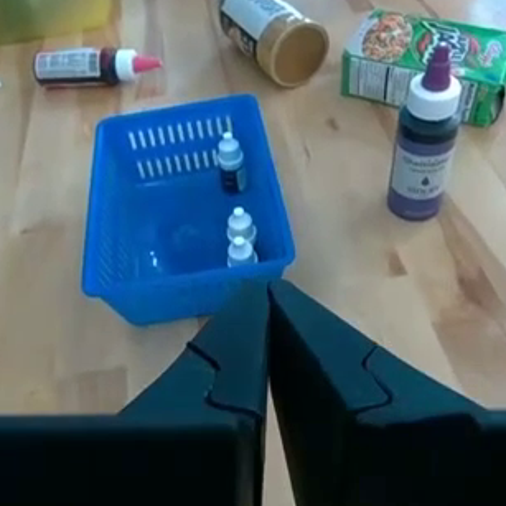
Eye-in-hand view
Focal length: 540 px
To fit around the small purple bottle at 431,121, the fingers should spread 3.3 centimeters.
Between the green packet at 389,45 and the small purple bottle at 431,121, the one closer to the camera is the small purple bottle.
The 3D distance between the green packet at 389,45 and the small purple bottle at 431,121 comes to 15.1 centimeters.
